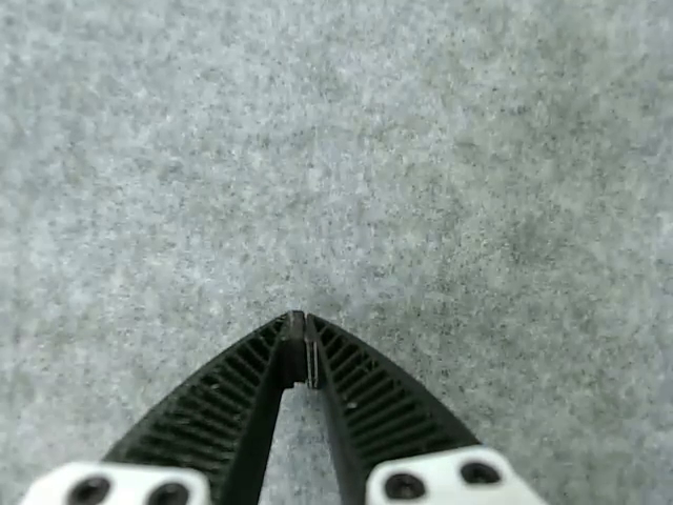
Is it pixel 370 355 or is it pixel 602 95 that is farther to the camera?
pixel 602 95

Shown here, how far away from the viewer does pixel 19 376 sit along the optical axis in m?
0.151

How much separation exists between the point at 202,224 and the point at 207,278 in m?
0.018

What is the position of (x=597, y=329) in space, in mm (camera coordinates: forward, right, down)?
(151, 86, 26)

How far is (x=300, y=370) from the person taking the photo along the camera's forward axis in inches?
4.75

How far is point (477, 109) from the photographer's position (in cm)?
15.7

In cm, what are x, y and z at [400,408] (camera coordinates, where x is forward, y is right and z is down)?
(9.1, 1.4, 3.1)

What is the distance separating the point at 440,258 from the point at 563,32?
8.6 centimetres

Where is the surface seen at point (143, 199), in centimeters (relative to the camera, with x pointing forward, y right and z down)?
(15.7, -5.9, -1.5)

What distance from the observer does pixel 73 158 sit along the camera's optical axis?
15.8 cm

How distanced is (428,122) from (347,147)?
28mm

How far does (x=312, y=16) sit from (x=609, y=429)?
0.163 metres

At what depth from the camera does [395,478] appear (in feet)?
0.242

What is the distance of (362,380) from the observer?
3.89 inches

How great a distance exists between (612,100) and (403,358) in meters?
0.108

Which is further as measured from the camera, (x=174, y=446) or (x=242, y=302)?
(x=242, y=302)

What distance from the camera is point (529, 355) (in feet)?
0.493

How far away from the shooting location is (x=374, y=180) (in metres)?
0.156

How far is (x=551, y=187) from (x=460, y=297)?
46 millimetres

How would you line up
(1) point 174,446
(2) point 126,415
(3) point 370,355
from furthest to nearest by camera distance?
(2) point 126,415
(3) point 370,355
(1) point 174,446

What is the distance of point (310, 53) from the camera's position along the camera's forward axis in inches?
6.31

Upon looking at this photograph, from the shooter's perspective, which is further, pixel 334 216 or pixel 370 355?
pixel 334 216

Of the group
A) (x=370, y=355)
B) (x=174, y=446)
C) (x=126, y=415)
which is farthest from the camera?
(x=126, y=415)
